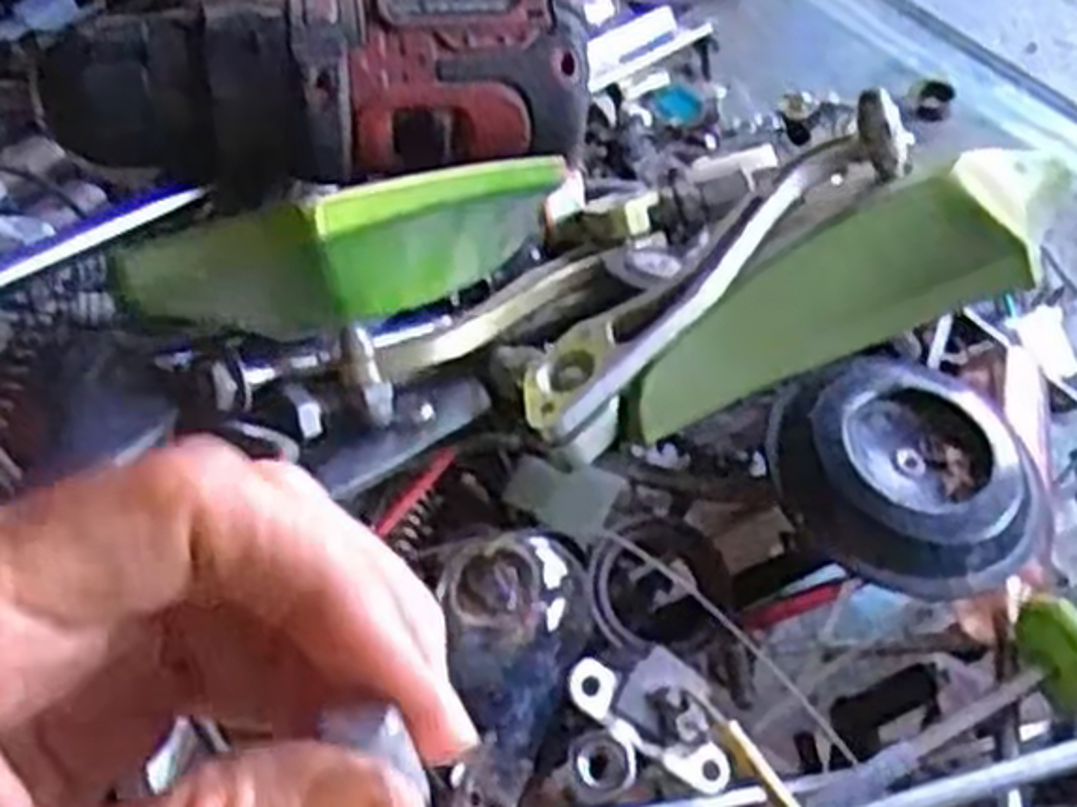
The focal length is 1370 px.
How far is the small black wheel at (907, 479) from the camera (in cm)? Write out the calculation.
Endpoints: (773, 484), (1044, 484)
True span ≈ 6.4 cm
Span in the image = 1044 - 773 = 271 px
Distance = focal length * true span / span in the image = 1370 * 6.4 / 271 = 32.4 cm
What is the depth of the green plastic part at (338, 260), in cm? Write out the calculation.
Endpoints: (113, 269), (565, 179)
True span ≈ 10.8 cm
Span in the image = sqrt((565 - 113)^2 + (269 - 179)^2) = 461 px
Distance = focal length * true span / span in the image = 1370 * 10.8 / 461 = 32.1 cm
